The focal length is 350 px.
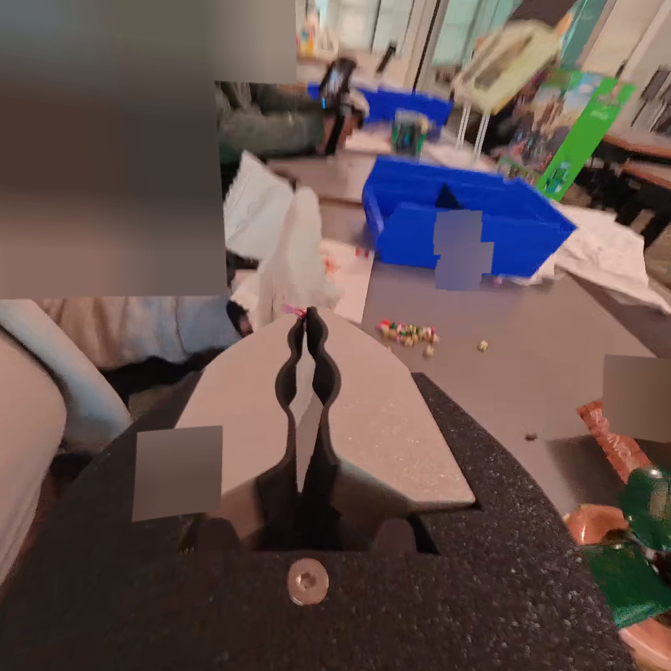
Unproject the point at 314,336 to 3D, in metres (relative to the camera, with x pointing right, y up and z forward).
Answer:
(-0.008, 0.000, 0.116)

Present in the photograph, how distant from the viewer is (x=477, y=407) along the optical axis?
0.375 m

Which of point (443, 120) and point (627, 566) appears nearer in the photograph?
point (627, 566)

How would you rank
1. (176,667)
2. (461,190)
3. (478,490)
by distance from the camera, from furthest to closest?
(461,190)
(478,490)
(176,667)

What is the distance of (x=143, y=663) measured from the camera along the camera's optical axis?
0.039 m

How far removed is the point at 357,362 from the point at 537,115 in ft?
3.729

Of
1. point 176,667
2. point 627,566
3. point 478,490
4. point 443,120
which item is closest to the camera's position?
point 176,667

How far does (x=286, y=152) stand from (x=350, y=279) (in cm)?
53.1

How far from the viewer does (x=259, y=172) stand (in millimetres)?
152

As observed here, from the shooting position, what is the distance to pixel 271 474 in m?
0.067

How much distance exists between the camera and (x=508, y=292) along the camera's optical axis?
57.8 cm

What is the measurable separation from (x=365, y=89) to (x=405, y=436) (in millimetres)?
1660

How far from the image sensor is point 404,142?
112.7cm

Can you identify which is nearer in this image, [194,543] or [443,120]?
[194,543]

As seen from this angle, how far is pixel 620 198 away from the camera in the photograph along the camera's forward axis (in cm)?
230.5

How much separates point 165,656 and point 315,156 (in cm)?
102.3

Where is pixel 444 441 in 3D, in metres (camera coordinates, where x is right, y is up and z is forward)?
(0.023, -0.023, 0.077)

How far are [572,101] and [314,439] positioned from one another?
998mm

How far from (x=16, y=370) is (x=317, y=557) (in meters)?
0.256

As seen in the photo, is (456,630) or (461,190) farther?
(461,190)

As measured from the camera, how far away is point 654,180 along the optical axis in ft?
5.914

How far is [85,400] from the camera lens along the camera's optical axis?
270 mm

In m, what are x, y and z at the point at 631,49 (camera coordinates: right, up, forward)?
(3.647, 3.554, 4.688)
